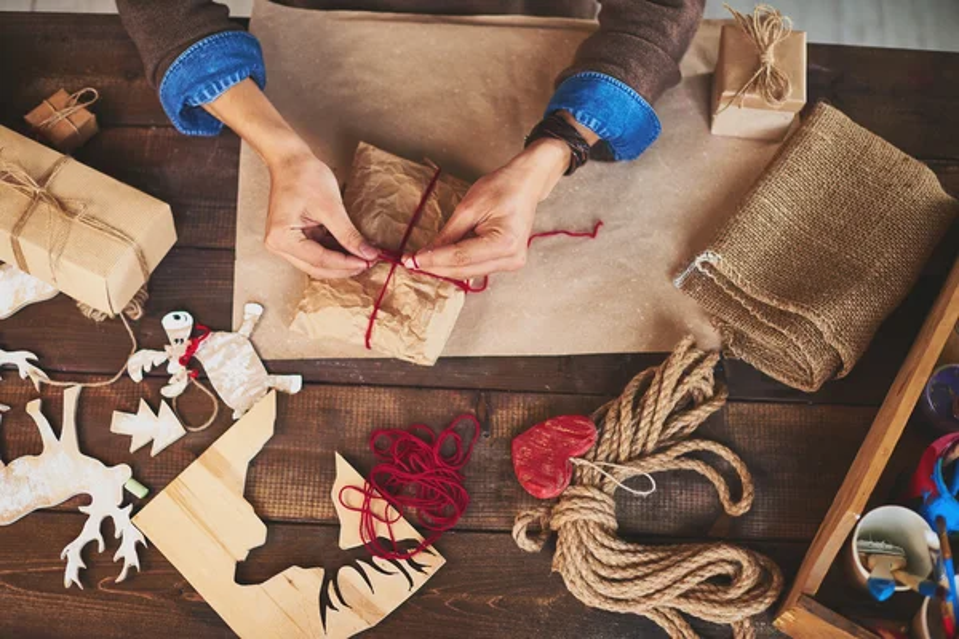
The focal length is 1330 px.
So how far away from us is the red yarn skein in this picture in meters? No need to be exact.
Roughly 1.4 metres from the viewpoint.
So how far away from us is the red twine at (456,283) in this picture in meters? No need to be exact.
Roughly 1.3 metres from the viewpoint.
So how far away from us is the blue denim shirt cuff at (609,112) in this picture in meters? No need to be exact.
Roughly 1.4 metres from the viewpoint.
So how far away from us is the white paper reindeer cutout at (214,360) in this picture in meters? No need to be exact.
Roughly 1.4 metres from the viewpoint.
Tell me if the red yarn skein is wider than 0.05 metres.
yes
How long is the white paper reindeer cutout at (214,360) at its longest point in meters? No need to be exact.
I'd put the white paper reindeer cutout at (214,360) at 0.2 metres.
Need the blue denim shirt cuff at (609,112)'s length. In meters, please. No need to be exact.
Around 0.1 metres, longest side.
